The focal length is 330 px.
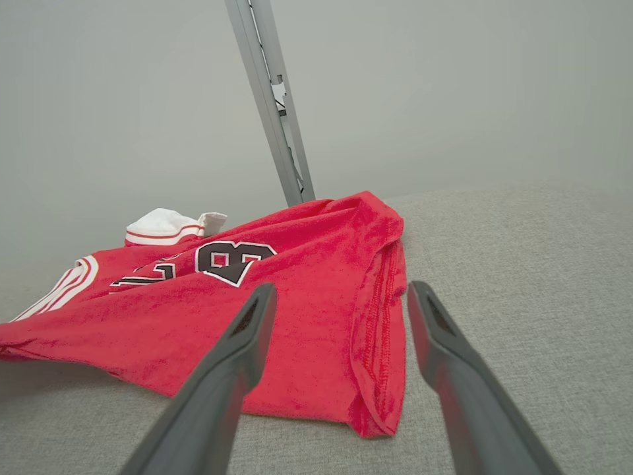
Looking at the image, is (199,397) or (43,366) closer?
(199,397)

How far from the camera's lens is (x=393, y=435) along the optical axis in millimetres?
176

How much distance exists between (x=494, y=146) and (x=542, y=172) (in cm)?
12.7

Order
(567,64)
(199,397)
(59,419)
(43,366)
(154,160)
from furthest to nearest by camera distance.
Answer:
(154,160)
(567,64)
(43,366)
(59,419)
(199,397)

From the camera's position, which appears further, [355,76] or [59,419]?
[355,76]

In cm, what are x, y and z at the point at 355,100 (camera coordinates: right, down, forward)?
(7.1, -25.5, 60.5)

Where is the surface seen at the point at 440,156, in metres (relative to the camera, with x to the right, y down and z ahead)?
(0.253, -0.165, 0.653)

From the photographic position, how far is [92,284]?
0.36 m

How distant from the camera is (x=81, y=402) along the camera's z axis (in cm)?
23.7

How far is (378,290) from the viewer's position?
0.26 metres

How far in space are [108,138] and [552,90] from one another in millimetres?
843

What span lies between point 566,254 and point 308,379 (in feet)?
0.80

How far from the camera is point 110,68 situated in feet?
1.89

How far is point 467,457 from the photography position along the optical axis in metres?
0.06

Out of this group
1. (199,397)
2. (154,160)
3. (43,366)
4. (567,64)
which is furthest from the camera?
(154,160)

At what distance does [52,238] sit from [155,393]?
745 millimetres

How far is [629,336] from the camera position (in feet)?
0.64

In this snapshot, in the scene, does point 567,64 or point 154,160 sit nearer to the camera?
point 567,64

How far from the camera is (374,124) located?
627 millimetres

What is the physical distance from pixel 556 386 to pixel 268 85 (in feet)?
1.96

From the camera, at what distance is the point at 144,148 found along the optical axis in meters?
0.66

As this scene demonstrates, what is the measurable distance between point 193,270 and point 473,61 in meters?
0.57

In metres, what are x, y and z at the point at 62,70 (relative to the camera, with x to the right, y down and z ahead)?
(-0.445, -0.292, 0.577)
